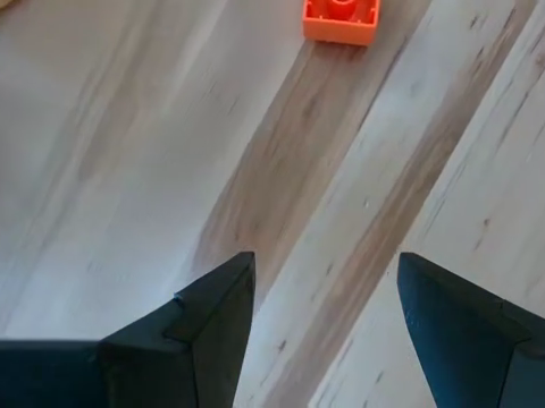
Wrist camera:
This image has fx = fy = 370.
Is the spot at (105, 154) more in the foreground than the spot at (450, 316)?
no
Let me know the depth of the spot at (143, 190). Give it in centimetres.
about 18.9 cm
I'd like the distance from the camera to the spot at (13, 300). Give it in centimetres.
about 19.8 cm
I need to know if the spot at (388, 47) is closer than 40 cm to the camera.
yes
Guess how far the spot at (325, 211) is from the lens. Give it in centimetres.
about 17.8 cm
Taking depth into account, what's the distance between the spot at (388, 47) and the spot at (13, 300), in centimetres?
about 23.0 cm
The spot at (82, 132) — depth, in centimetres?
about 19.3 cm
